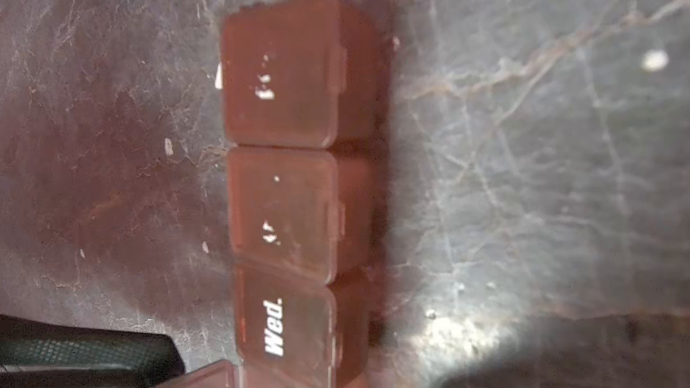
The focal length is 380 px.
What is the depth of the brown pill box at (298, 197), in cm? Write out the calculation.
Actual span: about 2.7 cm
Opposite edges: (294, 274), (302, 150)
Span in the image = sqrt((302 - 294)^2 + (274 - 150)^2) = 124 px
Depth = focal length * actual span / span in the image = 380 * 2.7 / 124 = 8.3 cm
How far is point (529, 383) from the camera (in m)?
0.086
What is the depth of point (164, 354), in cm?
11.9
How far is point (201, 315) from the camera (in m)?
0.168
